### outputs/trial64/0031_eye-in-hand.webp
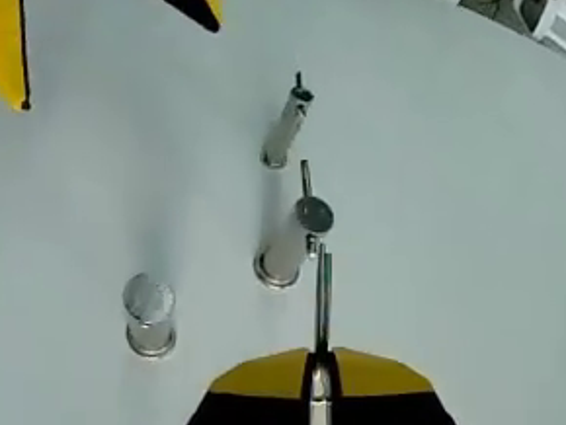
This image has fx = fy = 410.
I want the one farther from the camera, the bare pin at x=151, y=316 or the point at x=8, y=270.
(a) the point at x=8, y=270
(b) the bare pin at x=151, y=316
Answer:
(a) the point at x=8, y=270
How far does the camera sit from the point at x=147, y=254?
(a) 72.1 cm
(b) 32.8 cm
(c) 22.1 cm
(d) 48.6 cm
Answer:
(c) 22.1 cm
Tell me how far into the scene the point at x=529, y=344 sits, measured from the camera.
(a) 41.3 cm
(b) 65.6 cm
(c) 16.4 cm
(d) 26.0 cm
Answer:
(d) 26.0 cm
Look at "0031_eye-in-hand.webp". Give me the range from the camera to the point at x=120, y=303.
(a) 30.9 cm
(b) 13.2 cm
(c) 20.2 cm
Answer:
(c) 20.2 cm
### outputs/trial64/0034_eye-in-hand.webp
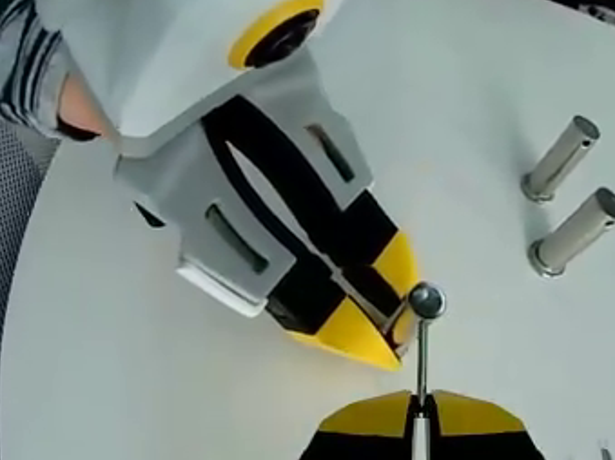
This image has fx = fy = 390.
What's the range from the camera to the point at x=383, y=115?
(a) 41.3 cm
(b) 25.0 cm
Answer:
(b) 25.0 cm
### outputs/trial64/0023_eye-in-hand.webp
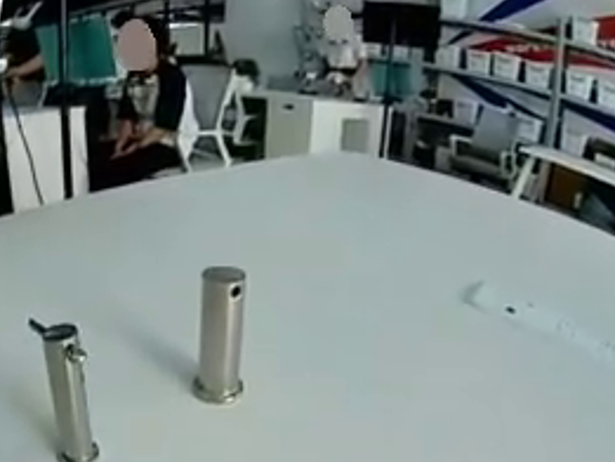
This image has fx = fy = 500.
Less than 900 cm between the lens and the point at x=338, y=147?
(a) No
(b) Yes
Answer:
(b) Yes
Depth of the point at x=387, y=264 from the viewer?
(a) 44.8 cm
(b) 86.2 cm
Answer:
(a) 44.8 cm
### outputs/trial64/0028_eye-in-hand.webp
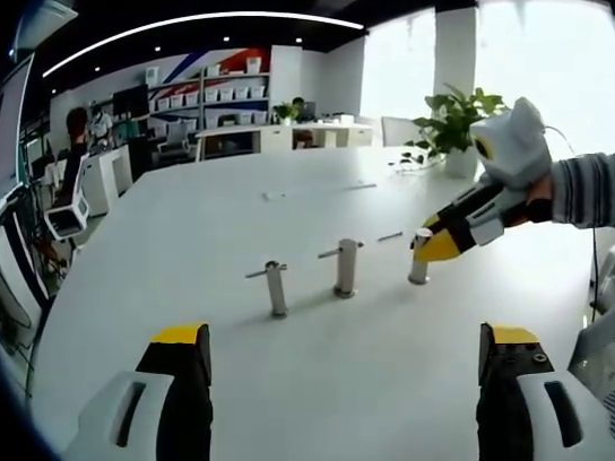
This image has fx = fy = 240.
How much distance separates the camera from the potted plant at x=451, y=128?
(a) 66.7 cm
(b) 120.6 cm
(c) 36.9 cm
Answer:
(a) 66.7 cm
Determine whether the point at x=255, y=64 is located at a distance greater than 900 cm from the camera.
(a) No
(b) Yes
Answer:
(a) No
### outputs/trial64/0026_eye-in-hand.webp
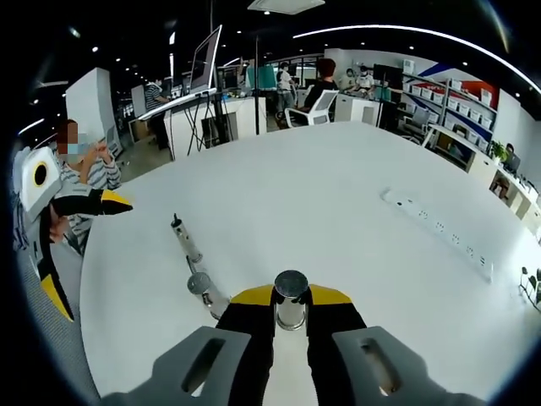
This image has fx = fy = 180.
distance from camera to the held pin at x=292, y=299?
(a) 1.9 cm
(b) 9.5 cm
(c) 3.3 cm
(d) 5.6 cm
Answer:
(b) 9.5 cm
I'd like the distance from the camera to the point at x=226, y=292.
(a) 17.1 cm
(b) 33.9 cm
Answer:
(a) 17.1 cm
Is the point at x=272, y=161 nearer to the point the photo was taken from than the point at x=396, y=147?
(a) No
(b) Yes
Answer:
(b) Yes
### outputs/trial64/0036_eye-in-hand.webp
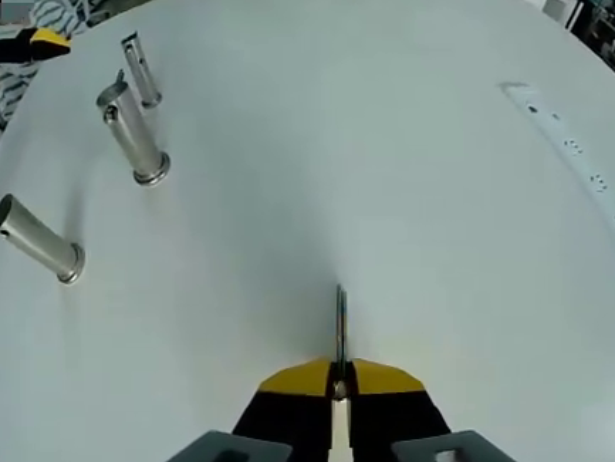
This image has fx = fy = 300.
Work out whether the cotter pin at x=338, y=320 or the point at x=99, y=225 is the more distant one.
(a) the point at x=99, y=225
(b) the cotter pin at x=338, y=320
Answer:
(a) the point at x=99, y=225
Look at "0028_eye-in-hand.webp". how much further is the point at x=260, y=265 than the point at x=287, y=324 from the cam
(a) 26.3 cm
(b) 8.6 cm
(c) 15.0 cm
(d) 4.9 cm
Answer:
(b) 8.6 cm
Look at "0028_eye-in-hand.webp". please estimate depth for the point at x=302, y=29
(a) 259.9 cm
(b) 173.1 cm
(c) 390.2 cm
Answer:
(c) 390.2 cm
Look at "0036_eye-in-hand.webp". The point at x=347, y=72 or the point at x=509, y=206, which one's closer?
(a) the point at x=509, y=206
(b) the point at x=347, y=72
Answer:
(a) the point at x=509, y=206
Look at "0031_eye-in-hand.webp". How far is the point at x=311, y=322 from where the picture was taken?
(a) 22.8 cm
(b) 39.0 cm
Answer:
(a) 22.8 cm
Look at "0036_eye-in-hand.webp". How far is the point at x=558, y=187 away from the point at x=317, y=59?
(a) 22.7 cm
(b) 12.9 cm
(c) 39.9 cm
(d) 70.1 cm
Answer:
(a) 22.7 cm
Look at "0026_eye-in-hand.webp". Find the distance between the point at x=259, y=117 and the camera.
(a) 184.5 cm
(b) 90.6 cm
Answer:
(a) 184.5 cm
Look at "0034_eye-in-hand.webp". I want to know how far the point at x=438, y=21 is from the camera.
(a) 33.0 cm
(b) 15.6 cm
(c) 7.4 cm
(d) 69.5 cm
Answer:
(a) 33.0 cm
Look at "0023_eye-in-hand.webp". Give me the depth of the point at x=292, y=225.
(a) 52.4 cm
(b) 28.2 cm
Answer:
(a) 52.4 cm
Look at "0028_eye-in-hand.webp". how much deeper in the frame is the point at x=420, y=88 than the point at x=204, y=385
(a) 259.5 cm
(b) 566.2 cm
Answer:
(a) 259.5 cm
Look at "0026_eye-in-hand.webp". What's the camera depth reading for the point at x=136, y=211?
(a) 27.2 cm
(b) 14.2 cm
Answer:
(a) 27.2 cm
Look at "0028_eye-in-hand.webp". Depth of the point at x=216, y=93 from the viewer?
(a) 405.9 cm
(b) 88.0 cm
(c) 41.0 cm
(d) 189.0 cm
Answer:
(a) 405.9 cm
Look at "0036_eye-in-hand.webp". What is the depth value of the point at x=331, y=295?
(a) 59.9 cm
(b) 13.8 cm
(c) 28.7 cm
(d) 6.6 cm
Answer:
(b) 13.8 cm
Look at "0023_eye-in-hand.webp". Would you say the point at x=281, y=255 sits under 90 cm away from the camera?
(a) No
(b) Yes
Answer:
(b) Yes
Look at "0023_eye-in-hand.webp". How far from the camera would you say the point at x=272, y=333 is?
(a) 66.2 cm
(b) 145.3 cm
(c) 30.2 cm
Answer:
(c) 30.2 cm
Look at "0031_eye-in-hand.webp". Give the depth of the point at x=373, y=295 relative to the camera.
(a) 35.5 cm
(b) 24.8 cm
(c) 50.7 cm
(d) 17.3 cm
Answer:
(b) 24.8 cm
